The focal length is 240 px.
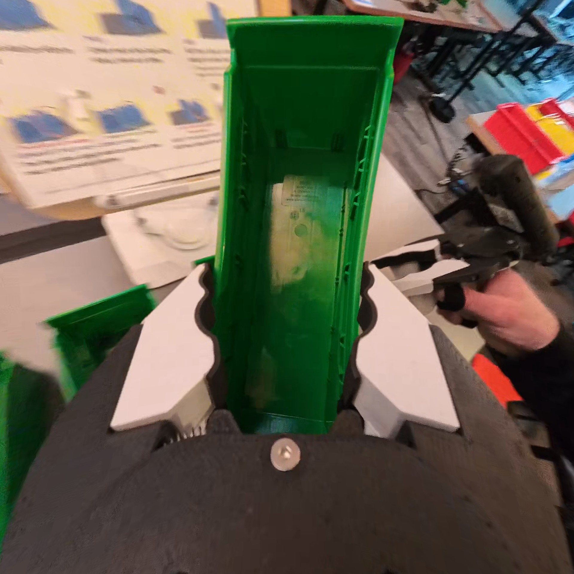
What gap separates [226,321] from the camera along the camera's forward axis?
154mm

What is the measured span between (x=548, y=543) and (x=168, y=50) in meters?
0.39

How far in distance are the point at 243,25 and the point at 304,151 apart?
0.340 ft

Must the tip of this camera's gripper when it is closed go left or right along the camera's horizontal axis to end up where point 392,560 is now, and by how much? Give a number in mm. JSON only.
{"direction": "right", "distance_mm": 16}

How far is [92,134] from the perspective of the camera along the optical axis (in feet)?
0.77

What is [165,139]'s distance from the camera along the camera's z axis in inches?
10.52

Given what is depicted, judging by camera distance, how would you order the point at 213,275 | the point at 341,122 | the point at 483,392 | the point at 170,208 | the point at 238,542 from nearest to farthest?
the point at 238,542 → the point at 483,392 → the point at 213,275 → the point at 341,122 → the point at 170,208

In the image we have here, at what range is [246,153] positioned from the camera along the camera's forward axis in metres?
0.18

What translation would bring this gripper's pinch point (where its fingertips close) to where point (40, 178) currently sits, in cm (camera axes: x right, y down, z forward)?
(-22.8, -8.4, 7.1)

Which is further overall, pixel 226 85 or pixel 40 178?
pixel 40 178

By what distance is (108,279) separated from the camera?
0.38m

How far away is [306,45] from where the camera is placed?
0.15 metres

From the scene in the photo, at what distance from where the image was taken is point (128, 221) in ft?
1.38

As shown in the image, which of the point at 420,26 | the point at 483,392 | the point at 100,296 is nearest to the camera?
the point at 483,392

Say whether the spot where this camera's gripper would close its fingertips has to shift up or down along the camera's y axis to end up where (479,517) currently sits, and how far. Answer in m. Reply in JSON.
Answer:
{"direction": "down", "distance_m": 0.055}

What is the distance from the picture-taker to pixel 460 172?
8.464ft

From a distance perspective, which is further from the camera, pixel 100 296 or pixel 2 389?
pixel 100 296

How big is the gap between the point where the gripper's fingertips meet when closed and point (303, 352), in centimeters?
9.7

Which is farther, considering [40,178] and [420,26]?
[420,26]

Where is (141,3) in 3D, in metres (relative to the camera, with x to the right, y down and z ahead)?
(-0.135, -0.263, 0.224)

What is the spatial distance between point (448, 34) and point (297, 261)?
144.28 inches

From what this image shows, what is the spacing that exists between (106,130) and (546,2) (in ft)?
24.03

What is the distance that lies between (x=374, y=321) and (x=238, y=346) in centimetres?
12.2

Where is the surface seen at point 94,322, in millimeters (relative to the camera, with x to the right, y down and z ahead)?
(-242, 44, 302)

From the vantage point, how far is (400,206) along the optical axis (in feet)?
2.27

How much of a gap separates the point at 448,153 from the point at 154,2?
349.2 centimetres

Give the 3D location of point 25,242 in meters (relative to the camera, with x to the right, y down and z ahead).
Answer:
(-0.394, -0.068, 0.362)
